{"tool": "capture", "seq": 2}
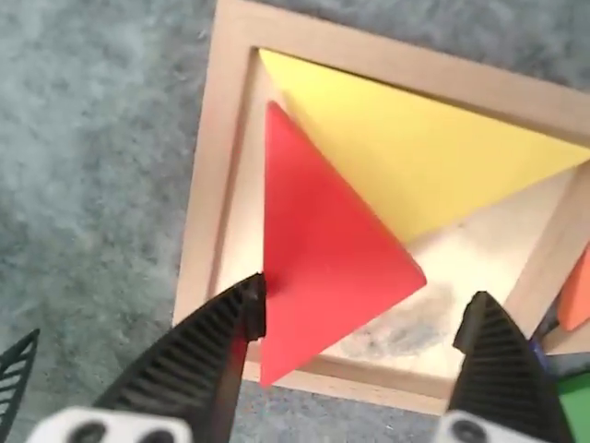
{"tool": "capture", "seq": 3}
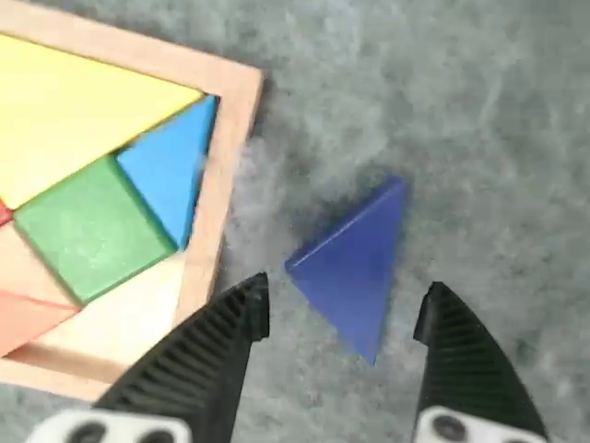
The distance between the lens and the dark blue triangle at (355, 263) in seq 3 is 5.2in.
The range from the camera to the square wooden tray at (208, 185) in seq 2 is 4.8in.
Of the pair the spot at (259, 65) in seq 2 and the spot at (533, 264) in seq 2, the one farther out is the spot at (533, 264) in seq 2.
